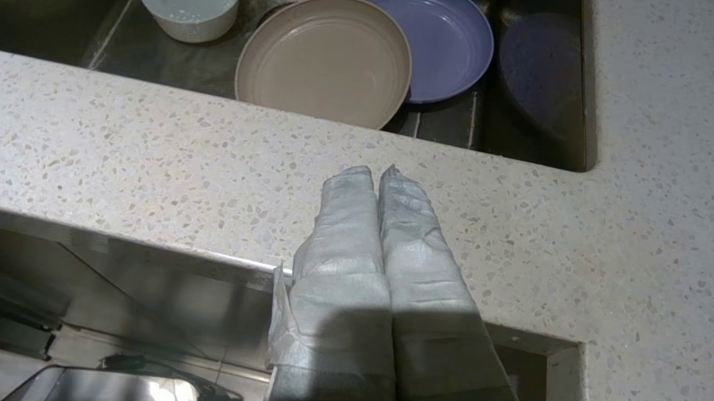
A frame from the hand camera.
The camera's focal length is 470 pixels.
far object the beige plate located at (323, 61) vs point (48, 110)	beige plate located at (323, 61)
distance to the lilac plate located at (442, 34) minus distance to point (237, 110) (centimetres)	30
point (494, 47) depth estimate (centimetres)	53
